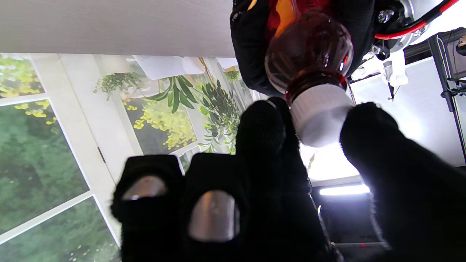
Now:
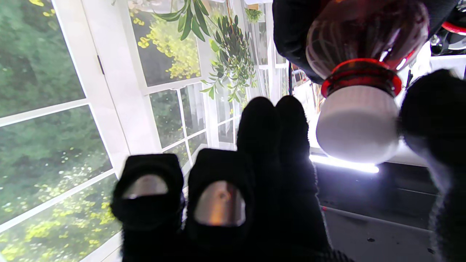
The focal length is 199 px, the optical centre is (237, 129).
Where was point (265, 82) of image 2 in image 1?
hidden
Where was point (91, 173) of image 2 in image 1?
out of view
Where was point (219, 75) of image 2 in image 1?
[214, 135]
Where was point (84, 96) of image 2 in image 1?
[88, 189]
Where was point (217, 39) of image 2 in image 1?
[205, 103]
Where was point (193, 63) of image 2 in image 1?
[187, 130]
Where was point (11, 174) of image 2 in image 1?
out of view
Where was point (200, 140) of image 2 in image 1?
hidden
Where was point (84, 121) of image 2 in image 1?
[90, 214]
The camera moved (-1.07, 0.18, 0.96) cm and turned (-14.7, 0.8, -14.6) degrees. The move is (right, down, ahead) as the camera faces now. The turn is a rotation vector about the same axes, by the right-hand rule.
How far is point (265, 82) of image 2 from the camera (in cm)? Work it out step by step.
Same point in image 1: hidden, so can't triangulate
Estimated depth ≈ 109.0 cm
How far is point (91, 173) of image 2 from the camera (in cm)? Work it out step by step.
Same point in image 1: out of view, so can't triangulate
Estimated depth ≈ 43.9 cm
